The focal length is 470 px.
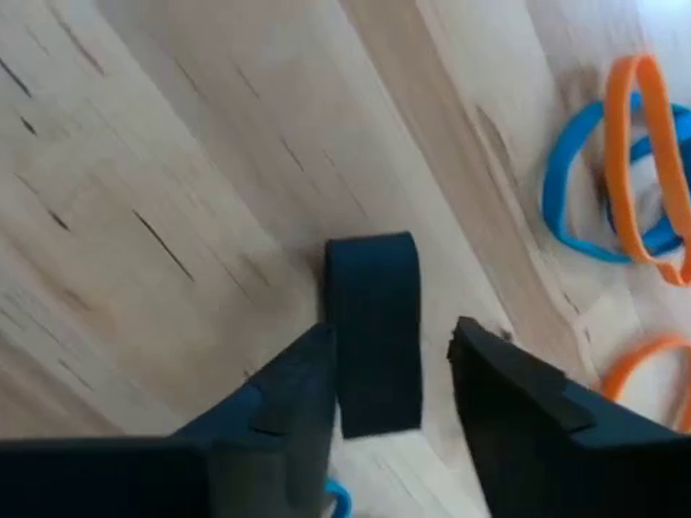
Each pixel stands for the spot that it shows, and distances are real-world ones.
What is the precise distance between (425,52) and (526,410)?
0.284 ft

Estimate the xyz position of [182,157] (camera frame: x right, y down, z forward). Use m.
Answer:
(-0.036, -0.022, 0.103)

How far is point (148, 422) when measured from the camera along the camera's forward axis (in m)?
0.117

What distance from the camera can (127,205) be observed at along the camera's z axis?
0.102 m

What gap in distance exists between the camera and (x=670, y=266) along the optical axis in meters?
0.148

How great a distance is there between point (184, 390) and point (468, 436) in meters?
0.070

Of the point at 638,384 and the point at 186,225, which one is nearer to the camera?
the point at 186,225

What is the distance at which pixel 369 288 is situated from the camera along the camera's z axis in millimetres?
108

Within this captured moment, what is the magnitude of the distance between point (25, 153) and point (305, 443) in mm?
80

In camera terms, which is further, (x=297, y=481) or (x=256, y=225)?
(x=256, y=225)

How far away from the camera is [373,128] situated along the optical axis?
115 mm

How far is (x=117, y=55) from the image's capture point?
94mm

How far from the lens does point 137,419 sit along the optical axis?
0.380 ft

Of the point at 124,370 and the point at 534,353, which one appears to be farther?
the point at 534,353

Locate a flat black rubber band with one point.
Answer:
(373,354)

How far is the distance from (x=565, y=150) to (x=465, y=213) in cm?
3.4

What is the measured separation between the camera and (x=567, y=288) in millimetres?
151

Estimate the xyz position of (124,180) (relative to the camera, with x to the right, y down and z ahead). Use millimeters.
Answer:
(-47, -17, 101)
